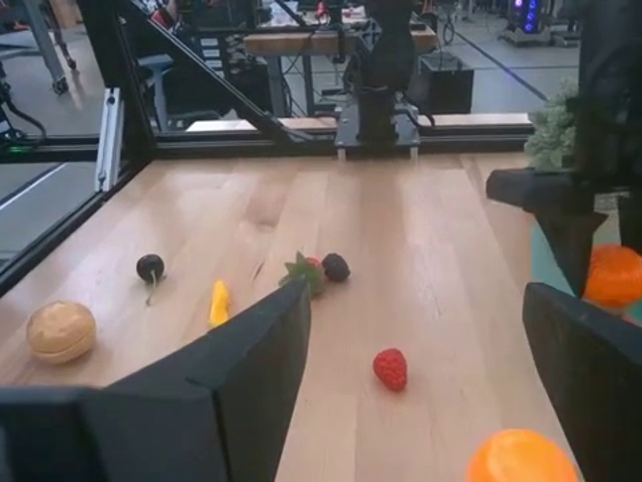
Prompt: Would a small pan to the right move the dark berry closer to the edge of the picture?
[a] yes [b] no
Response: a

Prompt: When swapping the strawberry seen at (391, 368) and the dark berry, which object travels toward the right of the frame: the strawberry seen at (391, 368) or the dark berry?
[a] the strawberry [b] the dark berry
Response: b

